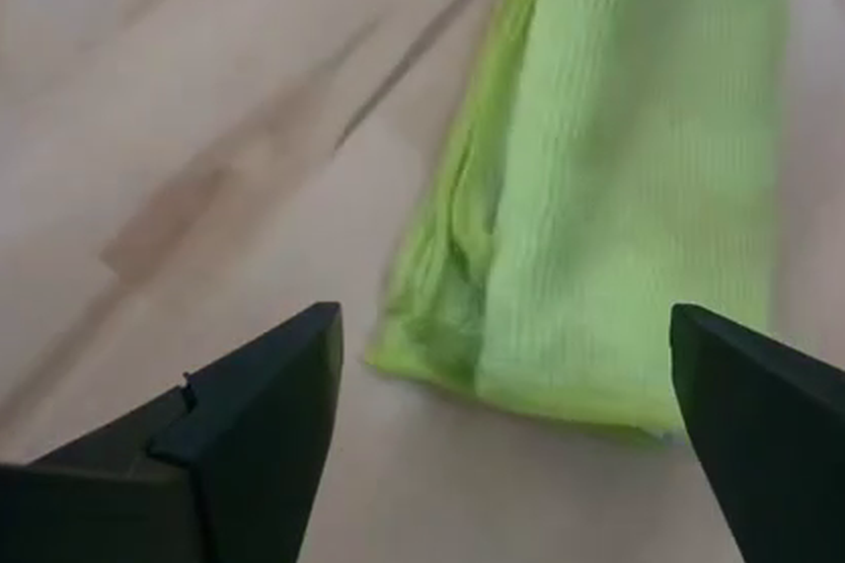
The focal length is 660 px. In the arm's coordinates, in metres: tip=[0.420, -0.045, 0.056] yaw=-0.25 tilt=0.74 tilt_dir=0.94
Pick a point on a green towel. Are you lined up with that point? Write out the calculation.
Green towel: at (596, 217)
Going straight down, the gripper lands at: (449, 353)
Gap right in the image ~ 0.026 m
Gap up in the image ~ 0.026 m
Image right, in the arm's axes = (cos(yaw), sin(yaw)) = (cos(-0.25), sin(-0.25)) = (0.969, -0.247)
Image up, in the arm's axes = (-sin(yaw), cos(yaw)) = (0.247, 0.969)
Move = gap right * image right + gap up * image up = 0.026 * (0.969, -0.247) + 0.026 * (0.247, 0.969) = (0.032, 0.019) m
Goal = tip + move = (0.420, -0.045) + (0.032, 0.019) = (0.452, -0.026) m
Length of the move = sqrt(0.032**2 + 0.019**2) = 0.037 m
Lined up (within 0.02 m)? 0.037 >= 0.02, so no
